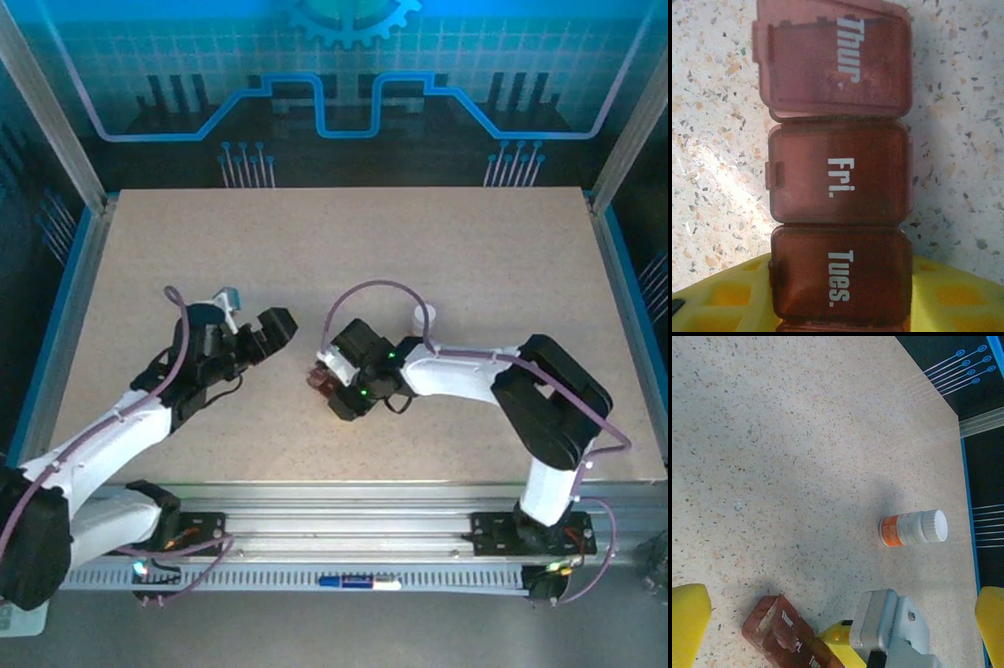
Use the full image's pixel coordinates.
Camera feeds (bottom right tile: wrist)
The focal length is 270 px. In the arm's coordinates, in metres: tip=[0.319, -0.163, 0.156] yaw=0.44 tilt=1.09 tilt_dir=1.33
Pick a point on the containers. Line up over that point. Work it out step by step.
Containers: pixel (776, 629)
Spot straight below the gripper: (680, 590)
Gap right in the picture ≈ 0.067 m
Gap up in the picture ≈ -0.029 m
Picture right, in the arm's axes = (cos(yaw), sin(yaw)) = (cos(0.44), sin(0.44)) = (0.905, 0.426)
Picture up, in the arm's axes = (-sin(yaw), cos(yaw)) = (-0.426, 0.905)
Move = gap right × picture right + gap up × picture up = 0.067 × (0.905, 0.426) + (-0.029) × (-0.426, 0.905) = (0.073, 0.002) m
Goal = tip + move = (0.319, -0.163) + (0.073, 0.002) = (0.392, -0.161) m
Length of the move = √(0.073² + 0.002²) = 0.073 m
Already lined up (within 0.02 m)? 0.073 ≥ 0.02, so no
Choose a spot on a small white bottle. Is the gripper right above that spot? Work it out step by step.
Small white bottle: pixel (914, 527)
Spot straight below the gripper: (680, 590)
Gap right in the picture ≈ 0.246 m
Gap up in the picture ≈ 0.073 m
Picture right, in the arm's axes = (cos(yaw), sin(yaw)) = (cos(0.44), sin(0.44)) = (0.905, 0.426)
Picture up, in the arm's axes = (-sin(yaw), cos(yaw)) = (-0.426, 0.905)
Move = gap right × picture right + gap up × picture up = 0.246 × (0.905, 0.426) + 0.073 × (-0.426, 0.905) = (0.192, 0.171) m
Goal = tip + move = (0.319, -0.163) + (0.192, 0.171) = (0.511, 0.008) m
Length of the move = √(0.192² + 0.171²) = 0.257 m
Lined up (within 0.02 m)? 0.257 ≥ 0.02, so no
